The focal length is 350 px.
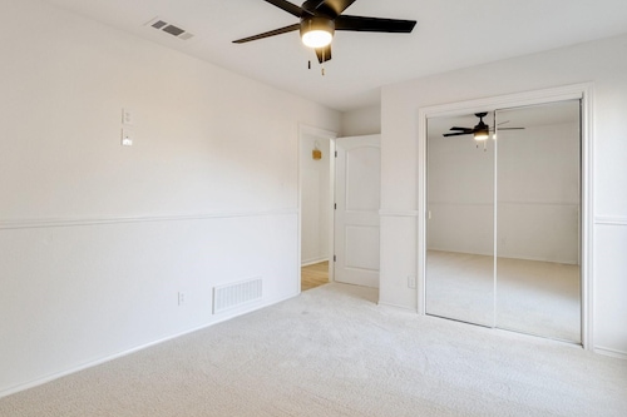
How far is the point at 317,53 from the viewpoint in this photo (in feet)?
7.43

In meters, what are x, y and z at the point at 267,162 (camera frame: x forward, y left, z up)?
(4.13, 0.55, 0.55)

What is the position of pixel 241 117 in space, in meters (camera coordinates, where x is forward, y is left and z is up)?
(3.79, 0.79, 0.99)

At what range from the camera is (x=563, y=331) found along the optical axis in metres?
3.21

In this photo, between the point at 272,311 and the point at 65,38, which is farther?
the point at 272,311

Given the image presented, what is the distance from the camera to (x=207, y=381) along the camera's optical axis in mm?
2373

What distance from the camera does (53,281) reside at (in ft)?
7.78

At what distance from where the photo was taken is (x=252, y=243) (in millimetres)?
3959

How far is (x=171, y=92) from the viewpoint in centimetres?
310

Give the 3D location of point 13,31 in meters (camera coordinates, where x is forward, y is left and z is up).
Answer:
(2.18, 1.93, 1.14)

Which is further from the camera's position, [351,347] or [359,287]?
[359,287]

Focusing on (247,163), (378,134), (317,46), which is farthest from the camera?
(378,134)

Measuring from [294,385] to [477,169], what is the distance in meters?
2.72

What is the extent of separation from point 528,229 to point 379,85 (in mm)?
2182

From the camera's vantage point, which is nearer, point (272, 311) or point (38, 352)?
point (38, 352)

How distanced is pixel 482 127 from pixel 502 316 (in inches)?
73.6

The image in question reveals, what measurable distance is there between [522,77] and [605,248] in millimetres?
1636

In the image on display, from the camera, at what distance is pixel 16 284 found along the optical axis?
7.25ft

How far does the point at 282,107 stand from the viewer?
4334mm

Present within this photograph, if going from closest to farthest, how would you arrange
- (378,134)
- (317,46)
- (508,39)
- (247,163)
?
1. (317,46)
2. (508,39)
3. (247,163)
4. (378,134)

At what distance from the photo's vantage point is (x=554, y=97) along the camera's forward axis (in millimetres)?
3175

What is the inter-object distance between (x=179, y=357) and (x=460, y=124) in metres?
3.44

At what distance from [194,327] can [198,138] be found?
5.93 ft
